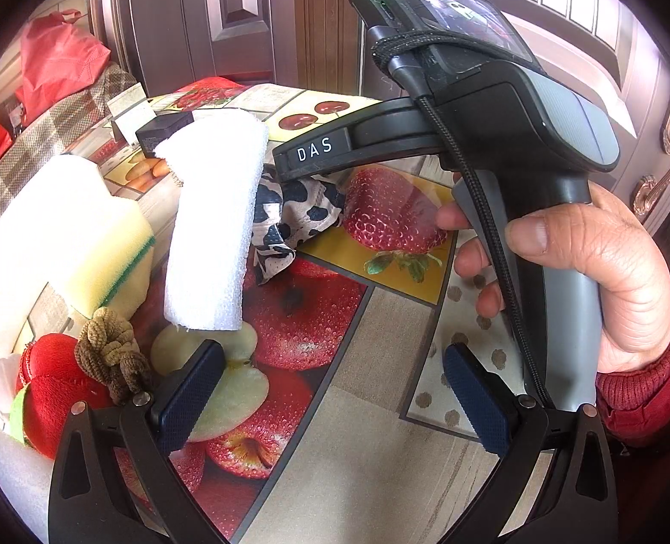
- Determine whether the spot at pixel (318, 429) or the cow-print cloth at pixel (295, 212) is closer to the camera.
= spot at pixel (318, 429)
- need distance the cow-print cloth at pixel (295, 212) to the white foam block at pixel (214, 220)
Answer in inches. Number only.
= 1.8
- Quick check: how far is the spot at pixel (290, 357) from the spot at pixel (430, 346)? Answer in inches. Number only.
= 2.6
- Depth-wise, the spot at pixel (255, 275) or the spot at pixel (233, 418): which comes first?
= spot at pixel (233, 418)
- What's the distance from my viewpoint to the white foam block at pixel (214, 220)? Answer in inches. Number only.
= 3.6
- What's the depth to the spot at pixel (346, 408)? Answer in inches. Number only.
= 3.9
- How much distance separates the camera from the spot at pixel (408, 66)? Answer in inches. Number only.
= 2.8
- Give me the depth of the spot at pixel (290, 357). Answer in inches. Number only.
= 4.4
